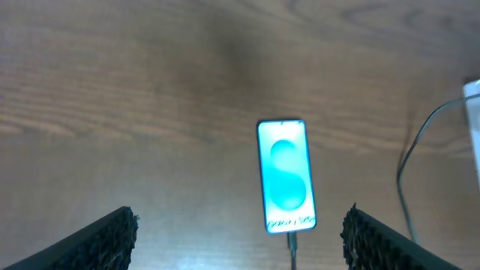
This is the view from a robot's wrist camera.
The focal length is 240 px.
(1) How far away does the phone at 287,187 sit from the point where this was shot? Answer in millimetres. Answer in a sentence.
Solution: From the lens, the phone at 287,187 is about 347 mm away.
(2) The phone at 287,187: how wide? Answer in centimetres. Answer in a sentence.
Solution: The span of the phone at 287,187 from edge to edge is 7.4 cm.
